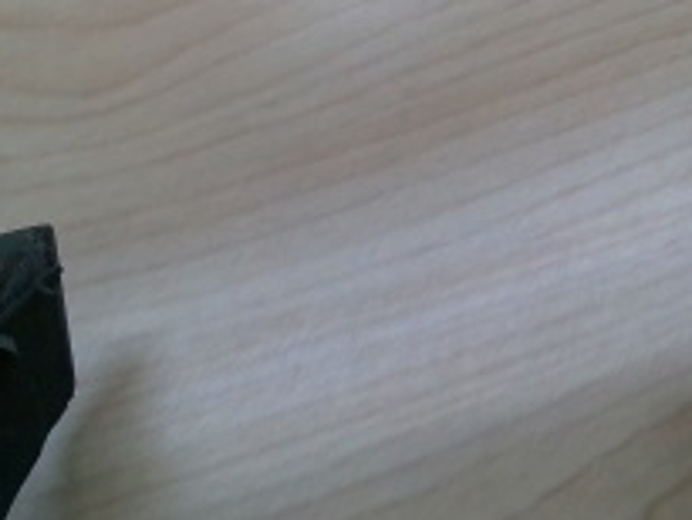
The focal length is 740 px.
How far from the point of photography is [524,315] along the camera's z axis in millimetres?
108

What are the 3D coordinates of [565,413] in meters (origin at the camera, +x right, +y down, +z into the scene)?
(0.030, 0.021, 0.102)

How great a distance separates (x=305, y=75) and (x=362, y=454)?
6.4 cm

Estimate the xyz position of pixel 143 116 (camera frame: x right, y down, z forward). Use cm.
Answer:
(-3.4, -2.4, 12.3)

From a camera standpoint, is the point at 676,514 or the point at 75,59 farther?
the point at 75,59

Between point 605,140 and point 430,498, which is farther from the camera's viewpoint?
point 605,140

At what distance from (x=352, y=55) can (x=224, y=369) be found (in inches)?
2.33

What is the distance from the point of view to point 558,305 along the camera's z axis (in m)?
0.108

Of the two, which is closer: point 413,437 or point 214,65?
point 413,437

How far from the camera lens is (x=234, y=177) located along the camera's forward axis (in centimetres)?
11.8

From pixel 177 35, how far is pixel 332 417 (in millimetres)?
73

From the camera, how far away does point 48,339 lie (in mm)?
82

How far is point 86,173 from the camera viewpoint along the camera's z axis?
0.118 meters

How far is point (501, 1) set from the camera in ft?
0.435

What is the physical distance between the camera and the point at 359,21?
0.131 meters

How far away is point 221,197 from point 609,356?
0.063m

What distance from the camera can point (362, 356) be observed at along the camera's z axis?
0.346ft

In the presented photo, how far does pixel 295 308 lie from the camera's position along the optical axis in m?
0.108

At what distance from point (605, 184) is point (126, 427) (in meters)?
0.081

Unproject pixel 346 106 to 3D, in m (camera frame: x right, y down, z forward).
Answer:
(0.000, -0.026, 0.123)

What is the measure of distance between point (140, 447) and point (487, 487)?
47mm
